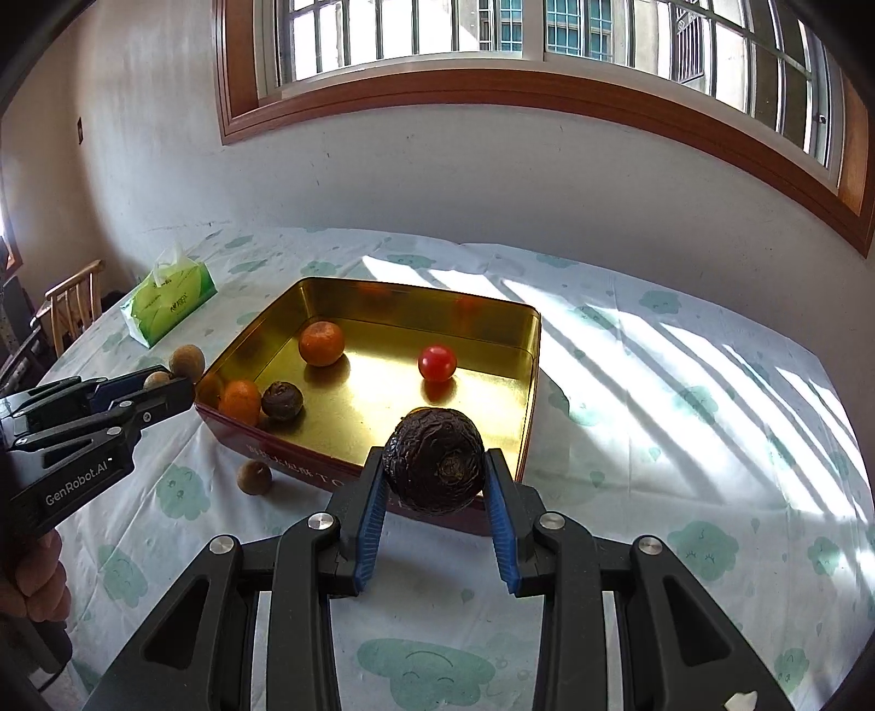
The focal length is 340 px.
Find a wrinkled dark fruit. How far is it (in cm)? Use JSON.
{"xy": [435, 462], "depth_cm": 10.5}
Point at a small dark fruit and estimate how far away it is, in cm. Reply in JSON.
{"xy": [282, 401], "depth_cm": 23.8}
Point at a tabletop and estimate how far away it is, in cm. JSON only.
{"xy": [684, 438], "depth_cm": 22.2}
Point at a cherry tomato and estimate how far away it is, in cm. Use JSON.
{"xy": [438, 362], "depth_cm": 26.0}
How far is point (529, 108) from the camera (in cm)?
40.5
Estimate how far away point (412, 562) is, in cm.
17.2
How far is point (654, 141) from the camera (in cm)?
35.3
